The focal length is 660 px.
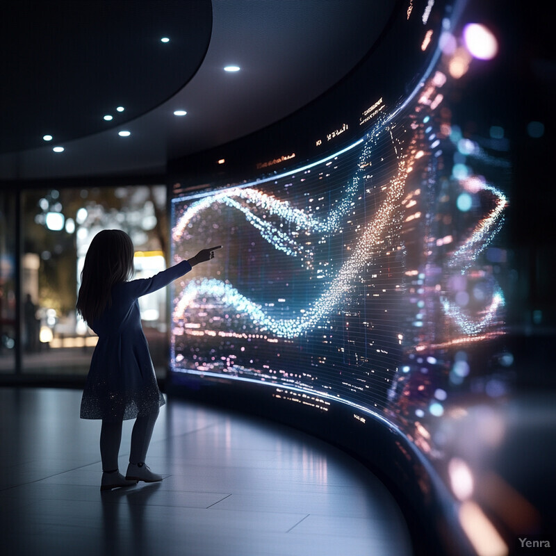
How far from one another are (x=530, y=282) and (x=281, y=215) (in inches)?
148

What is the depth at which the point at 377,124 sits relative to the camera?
3.73 meters

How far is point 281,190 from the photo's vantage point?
17.9 ft

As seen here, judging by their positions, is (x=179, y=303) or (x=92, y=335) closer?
(x=179, y=303)

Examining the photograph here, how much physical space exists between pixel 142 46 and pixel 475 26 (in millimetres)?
2550

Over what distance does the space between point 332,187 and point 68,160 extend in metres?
4.28

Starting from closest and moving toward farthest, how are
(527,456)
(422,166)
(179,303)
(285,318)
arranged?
(527,456) < (422,166) < (285,318) < (179,303)

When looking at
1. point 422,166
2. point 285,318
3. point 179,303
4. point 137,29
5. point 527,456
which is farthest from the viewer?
point 179,303

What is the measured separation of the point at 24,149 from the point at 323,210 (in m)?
3.90

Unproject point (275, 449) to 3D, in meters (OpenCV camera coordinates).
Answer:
(-0.02, 1.16, 4.47)

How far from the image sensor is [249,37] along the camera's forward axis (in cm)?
402

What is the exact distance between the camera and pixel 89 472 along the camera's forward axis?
3908 mm

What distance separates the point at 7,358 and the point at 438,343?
25.8 ft

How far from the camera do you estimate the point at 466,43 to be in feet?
7.10

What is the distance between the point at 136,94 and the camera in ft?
16.7

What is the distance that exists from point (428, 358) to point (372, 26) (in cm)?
211

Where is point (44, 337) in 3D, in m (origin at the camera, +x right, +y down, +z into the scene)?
(-3.13, 0.80, 8.84)

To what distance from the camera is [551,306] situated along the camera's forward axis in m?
1.66

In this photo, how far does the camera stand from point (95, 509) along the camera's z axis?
3139mm

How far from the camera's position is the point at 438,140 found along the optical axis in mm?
2479

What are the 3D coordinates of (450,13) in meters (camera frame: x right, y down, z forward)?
(0.63, -0.97, 2.41)

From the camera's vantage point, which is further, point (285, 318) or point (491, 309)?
point (285, 318)

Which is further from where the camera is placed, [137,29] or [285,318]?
[285,318]
